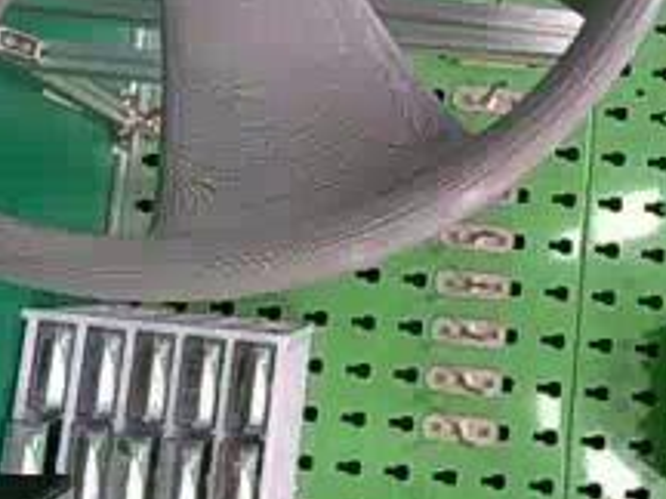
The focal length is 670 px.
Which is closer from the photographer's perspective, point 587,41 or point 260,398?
point 587,41

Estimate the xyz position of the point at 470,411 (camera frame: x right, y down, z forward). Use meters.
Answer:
(0.144, 0.168, 0.689)

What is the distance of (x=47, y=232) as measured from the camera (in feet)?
0.558

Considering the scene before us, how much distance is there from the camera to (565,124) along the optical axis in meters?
0.160

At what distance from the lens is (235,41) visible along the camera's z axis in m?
0.180

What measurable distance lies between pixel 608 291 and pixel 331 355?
0.302 m

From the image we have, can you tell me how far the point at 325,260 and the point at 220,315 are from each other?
1.876 feet

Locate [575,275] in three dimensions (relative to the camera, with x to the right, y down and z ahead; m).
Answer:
(0.257, 0.028, 0.685)

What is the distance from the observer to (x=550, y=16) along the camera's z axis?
31.7cm

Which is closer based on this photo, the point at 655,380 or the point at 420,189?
the point at 420,189

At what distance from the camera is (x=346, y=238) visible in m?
0.162

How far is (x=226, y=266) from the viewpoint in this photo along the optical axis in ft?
0.545

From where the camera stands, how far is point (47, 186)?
1.996ft

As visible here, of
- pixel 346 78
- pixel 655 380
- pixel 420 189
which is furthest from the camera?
pixel 655 380

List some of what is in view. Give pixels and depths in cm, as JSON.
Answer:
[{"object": "metal stand", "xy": [473, 26], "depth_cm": 32.5}]

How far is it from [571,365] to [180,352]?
0.393 m

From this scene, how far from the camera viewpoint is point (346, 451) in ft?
2.303

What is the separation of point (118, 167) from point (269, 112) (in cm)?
58.7
